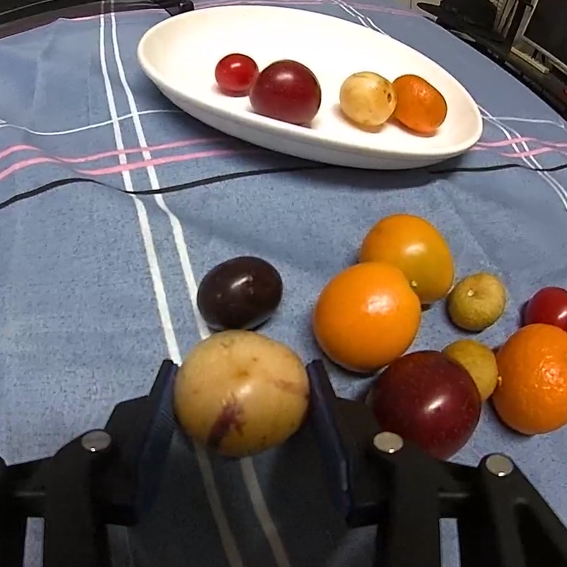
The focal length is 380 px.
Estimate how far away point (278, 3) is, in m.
0.401
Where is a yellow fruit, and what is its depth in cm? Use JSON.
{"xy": [241, 392], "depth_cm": 9.7}
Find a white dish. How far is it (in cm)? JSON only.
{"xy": [179, 32], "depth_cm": 26.5}
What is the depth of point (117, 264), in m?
0.155
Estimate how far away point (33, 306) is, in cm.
14.0
